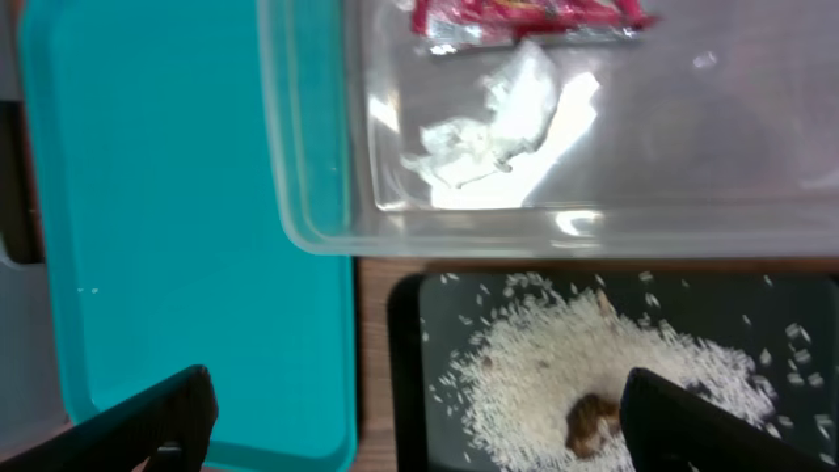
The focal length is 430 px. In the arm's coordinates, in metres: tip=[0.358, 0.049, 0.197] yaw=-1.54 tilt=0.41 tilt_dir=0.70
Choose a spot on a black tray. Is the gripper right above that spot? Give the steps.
Black tray: at (705, 307)
Spot straight below the gripper: (494, 254)
Gap right in the picture ≈ 0.127 m
Gap up in the picture ≈ -0.027 m
Picture right, in the arm's axes = (cos(yaw), sin(yaw)) = (cos(-1.54), sin(-1.54)) = (0.031, -1.000)
Picture up, in the arm's axes = (-sin(yaw), cos(yaw)) = (1.000, 0.031)
Move = gap right × picture right + gap up × picture up = 0.127 × (0.031, -1.000) + (-0.027) × (1.000, 0.031) = (-0.023, -0.128) m
Target = tip + move = (0.358, 0.049) + (-0.023, -0.128) = (0.335, -0.079) m
Length of the move = √((-0.023)² + (-0.128)²) = 0.130 m
Lined up (within 0.02 m)? 0.130 ≥ 0.02, so no
